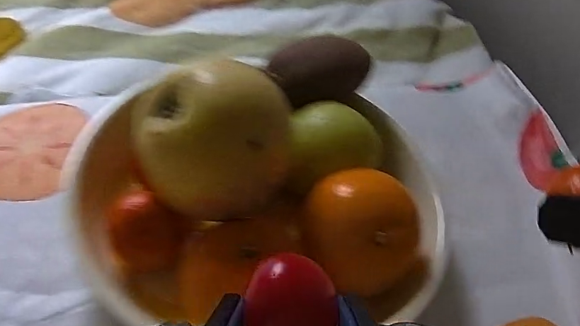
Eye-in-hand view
Suppose scene points in front of the lens get negative z values. Which object's z is the minimum of the two, the red fruit seen at (292, 298) or the green apple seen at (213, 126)? The green apple
If a lamp at the camera lit two equally pale objects, which would get less light, the green apple or the red fruit seen at (292, 298)? The green apple
